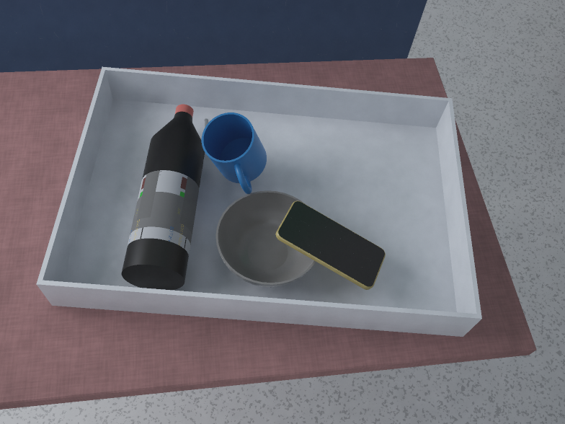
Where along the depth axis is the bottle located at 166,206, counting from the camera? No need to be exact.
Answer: About 81 centimeters.
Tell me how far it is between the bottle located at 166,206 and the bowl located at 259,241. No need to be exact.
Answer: Roughly 16 centimeters in a straight line.
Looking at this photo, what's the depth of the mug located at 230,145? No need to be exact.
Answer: 93 centimeters, roughly.
